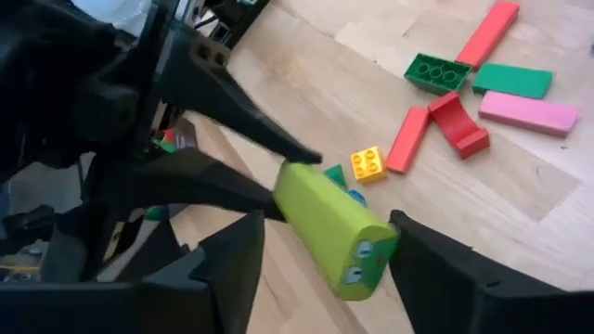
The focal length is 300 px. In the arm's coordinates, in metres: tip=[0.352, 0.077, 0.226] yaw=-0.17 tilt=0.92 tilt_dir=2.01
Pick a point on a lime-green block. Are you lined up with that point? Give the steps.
Lime-green block: pixel (349, 240)
Spot straight below the gripper: (328, 220)
Gap right in the image ~ 0.014 m
Gap up in the image ~ -0.010 m
Image right, in the arm's axes = (cos(yaw), sin(yaw)) = (cos(-0.17), sin(-0.17)) = (0.986, -0.169)
Image up, in the arm's axes = (-sin(yaw), cos(yaw)) = (0.169, 0.986)
Move = gap right * image right + gap up * image up = 0.014 * (0.986, -0.169) + (-0.010) * (0.169, 0.986) = (0.012, -0.012) m
New position = tip + move = (0.352, 0.077) + (0.012, -0.012) = (0.364, 0.065) m
Distance to move = sqrt(0.012**2 + (-0.012)**2) = 0.017 m
Lined up (within 0.02 m)? 0.017 < 0.02, so yes
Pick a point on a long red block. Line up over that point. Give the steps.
Long red block: pixel (502, 15)
Spot straight below the gripper: (328, 220)
Gap right in the image ~ 0.085 m
Gap up in the image ~ 0.243 m
Image right, in the arm's axes = (cos(yaw), sin(yaw)) = (cos(-0.17), sin(-0.17)) = (0.986, -0.169)
Image up, in the arm's axes = (-sin(yaw), cos(yaw)) = (0.169, 0.986)
Move = gap right * image right + gap up * image up = 0.085 * (0.986, -0.169) + 0.243 * (0.169, 0.986) = (0.125, 0.225) m
New position = tip + move = (0.352, 0.077) + (0.125, 0.225) = (0.477, 0.302) m
Distance to move = sqrt(0.125**2 + 0.225**2) = 0.257 m
Lined up before moving (within 0.02 m)? 0.257 >= 0.02, so no
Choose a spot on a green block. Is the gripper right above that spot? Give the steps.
Green block: pixel (521, 82)
Spot straight below the gripper: (328, 220)
Gap right in the image ~ 0.083 m
Gap up in the image ~ 0.158 m
Image right, in the arm's axes = (cos(yaw), sin(yaw)) = (cos(-0.17), sin(-0.17)) = (0.986, -0.169)
Image up, in the arm's axes = (-sin(yaw), cos(yaw)) = (0.169, 0.986)
Move = gap right * image right + gap up * image up = 0.083 * (0.986, -0.169) + 0.158 * (0.169, 0.986) = (0.109, 0.142) m
New position = tip + move = (0.352, 0.077) + (0.109, 0.142) = (0.461, 0.219) m
Distance to move = sqrt(0.109**2 + 0.142**2) = 0.179 m
Lined up (within 0.02 m)? 0.179 >= 0.02, so no
